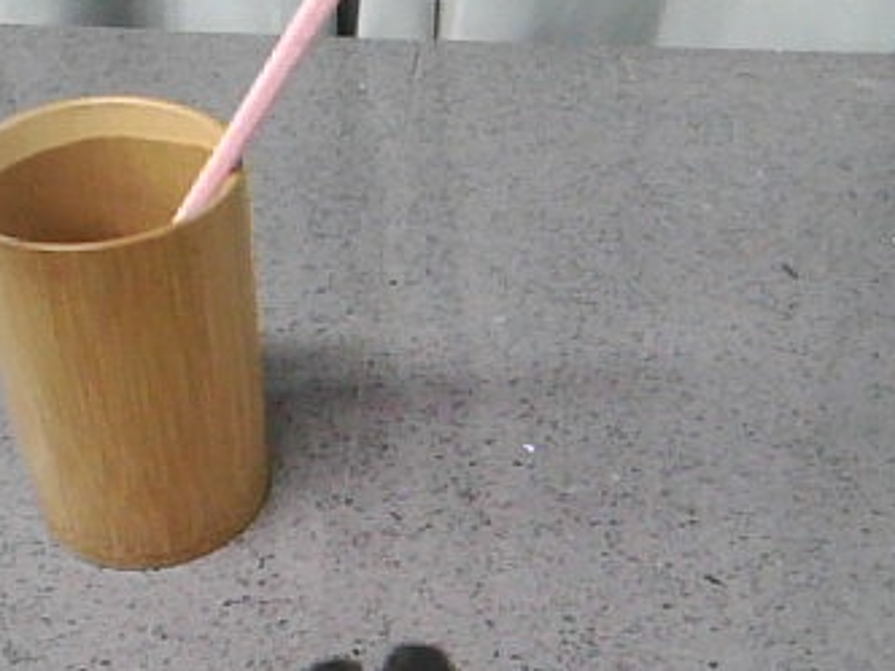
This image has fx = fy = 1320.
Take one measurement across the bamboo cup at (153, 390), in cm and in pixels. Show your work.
Actual size ≈ 14.6 cm
Opposite edges: (68, 101), (202, 554)
Apparent size = sqrt((202 - 68)^2 + (554 - 101)^2) = 472 px
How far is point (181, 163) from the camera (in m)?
0.40
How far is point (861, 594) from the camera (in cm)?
41.8
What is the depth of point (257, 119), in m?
0.35
